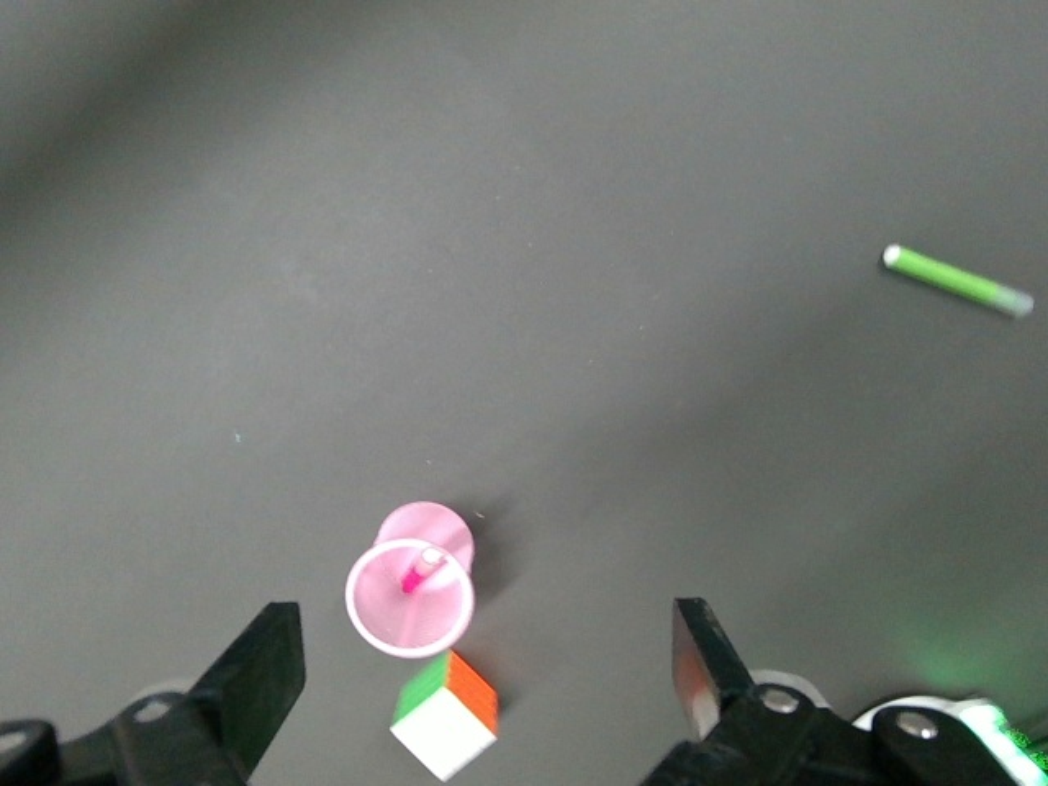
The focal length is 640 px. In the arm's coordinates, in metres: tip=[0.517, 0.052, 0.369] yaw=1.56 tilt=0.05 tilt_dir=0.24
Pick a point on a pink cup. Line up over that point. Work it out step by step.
Pink cup: pixel (410, 588)
Going straight down, the gripper lands at: (511, 415)
Error right in the image ≈ -0.088 m
Error up in the image ≈ -0.138 m
Image right, in the arm's axes = (cos(yaw), sin(yaw)) = (cos(1.56), sin(1.56)) = (0.011, 1.000)
Image up, in the arm's axes = (-sin(yaw), cos(yaw)) = (-1.000, 0.011)
Move = error right × image right + error up × image up = -0.088 × (0.011, 1.000) + (-0.138) × (-1.000, 0.011) = (0.137, -0.090) m
Target = tip + move = (0.517, 0.052) + (0.137, -0.090) = (0.654, -0.038) m
Distance to move = √(0.137² + (-0.090)²) = 0.164 m
Lined up before the move (within 0.02 m)? 0.164 ≥ 0.02, so no
